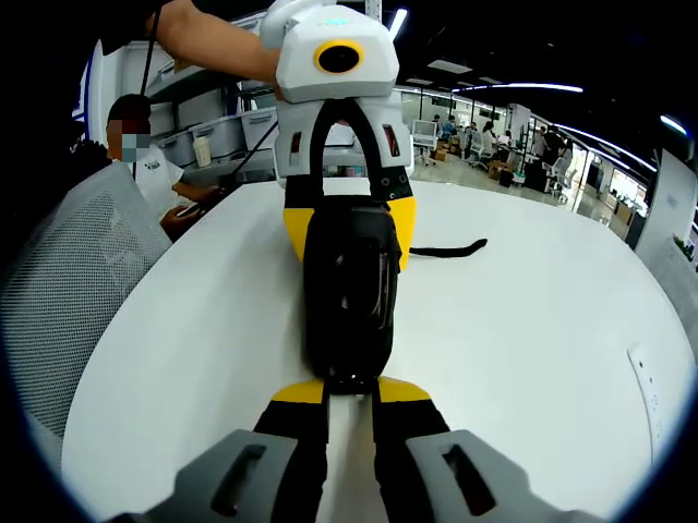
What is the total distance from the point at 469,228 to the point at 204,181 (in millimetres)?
1142

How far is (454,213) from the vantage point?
322 millimetres

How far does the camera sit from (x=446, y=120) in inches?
183.69

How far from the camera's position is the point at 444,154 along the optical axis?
3.967m

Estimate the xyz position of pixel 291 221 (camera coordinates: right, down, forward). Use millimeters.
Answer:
(-39, -30, 140)

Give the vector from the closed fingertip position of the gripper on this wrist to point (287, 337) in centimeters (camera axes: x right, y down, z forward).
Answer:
(-5.0, -1.4, 2.6)

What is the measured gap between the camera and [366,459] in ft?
0.291

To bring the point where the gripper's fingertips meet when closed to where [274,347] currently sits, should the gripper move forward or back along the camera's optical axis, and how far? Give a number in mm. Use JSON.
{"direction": "forward", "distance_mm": 19}

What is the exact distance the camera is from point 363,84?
0.112m

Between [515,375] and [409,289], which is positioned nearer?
[515,375]

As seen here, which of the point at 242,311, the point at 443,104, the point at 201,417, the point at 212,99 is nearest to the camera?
the point at 201,417

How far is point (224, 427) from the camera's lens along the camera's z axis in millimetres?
94

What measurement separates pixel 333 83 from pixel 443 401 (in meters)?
0.205

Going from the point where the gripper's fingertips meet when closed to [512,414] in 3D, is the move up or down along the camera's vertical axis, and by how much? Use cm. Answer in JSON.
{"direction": "down", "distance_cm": 3.0}

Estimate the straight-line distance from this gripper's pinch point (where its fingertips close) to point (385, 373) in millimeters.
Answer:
17

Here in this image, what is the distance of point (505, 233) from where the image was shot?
0.280 m

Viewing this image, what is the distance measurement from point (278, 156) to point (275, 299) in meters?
0.111

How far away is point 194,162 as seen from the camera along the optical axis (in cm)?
104.5

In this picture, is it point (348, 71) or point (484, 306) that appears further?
point (484, 306)

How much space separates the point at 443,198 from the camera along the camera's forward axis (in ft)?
1.213

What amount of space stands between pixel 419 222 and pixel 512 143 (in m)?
5.643

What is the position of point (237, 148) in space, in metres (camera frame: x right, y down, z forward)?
(-0.673, -0.702, 1.089)

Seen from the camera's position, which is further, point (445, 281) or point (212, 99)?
point (212, 99)

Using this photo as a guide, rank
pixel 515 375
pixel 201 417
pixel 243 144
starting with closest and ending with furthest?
pixel 201 417
pixel 515 375
pixel 243 144

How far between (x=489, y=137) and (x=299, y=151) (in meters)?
5.326

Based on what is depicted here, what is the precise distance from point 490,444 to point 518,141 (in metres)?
5.673

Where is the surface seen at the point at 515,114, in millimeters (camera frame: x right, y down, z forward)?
(4062, -3866, 3698)
